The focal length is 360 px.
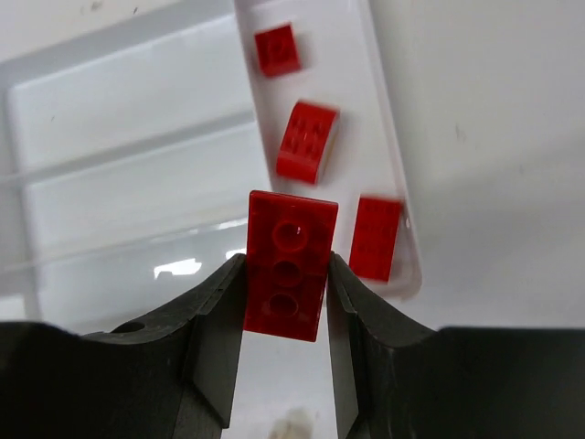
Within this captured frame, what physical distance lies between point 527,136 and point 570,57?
0.220ft

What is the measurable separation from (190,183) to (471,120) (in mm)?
240

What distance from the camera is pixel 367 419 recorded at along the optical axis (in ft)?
0.222

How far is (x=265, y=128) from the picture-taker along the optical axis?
0.293m

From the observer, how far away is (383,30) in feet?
0.967

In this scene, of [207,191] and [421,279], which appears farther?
[207,191]

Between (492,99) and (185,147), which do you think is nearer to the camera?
(492,99)

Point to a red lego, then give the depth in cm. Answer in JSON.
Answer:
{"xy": [290, 229], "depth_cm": 13.5}

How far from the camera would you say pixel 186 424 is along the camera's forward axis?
0.076 m

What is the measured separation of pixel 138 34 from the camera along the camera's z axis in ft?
1.055

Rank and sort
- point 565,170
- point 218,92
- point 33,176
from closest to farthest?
1. point 565,170
2. point 218,92
3. point 33,176

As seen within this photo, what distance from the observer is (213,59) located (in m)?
0.317

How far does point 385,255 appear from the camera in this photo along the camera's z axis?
268 mm

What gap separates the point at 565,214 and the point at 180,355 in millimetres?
301

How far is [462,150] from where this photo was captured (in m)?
0.281

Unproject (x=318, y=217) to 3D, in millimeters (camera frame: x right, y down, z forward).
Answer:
(6, 0, 130)

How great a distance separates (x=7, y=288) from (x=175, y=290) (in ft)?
0.506

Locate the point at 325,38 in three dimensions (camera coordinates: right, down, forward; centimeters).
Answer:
(2.1, -15.0, 30.2)
